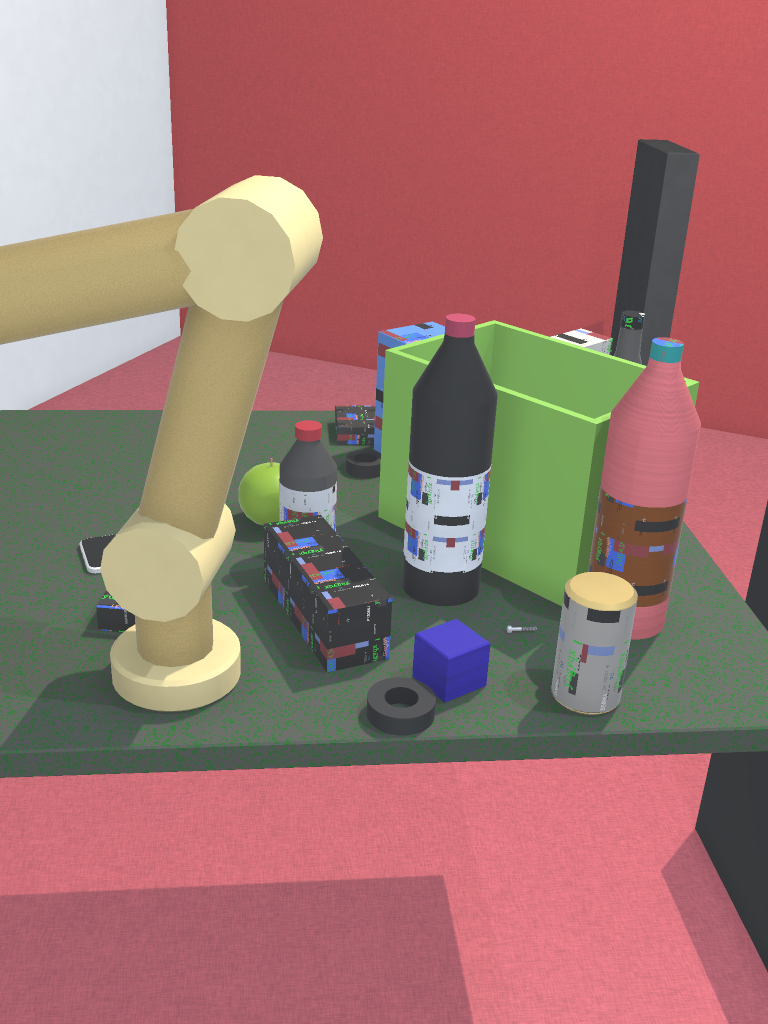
How much distance separates the camera from the bottle at 647,484? No need to be exact.
=> About 1.1m
How much distance separates the camera from the box at 327,593? No need to be exact.
=> About 1.1m
How much distance separates the camera from the cube at 451,659? No need to be exact.
=> About 1.0m
How much distance separates the camera from the point at 175,620? No need to be exact.
=> About 1.0m
How much distance separates the camera from the point at 390,521? No need to be exact.
=> About 1.4m
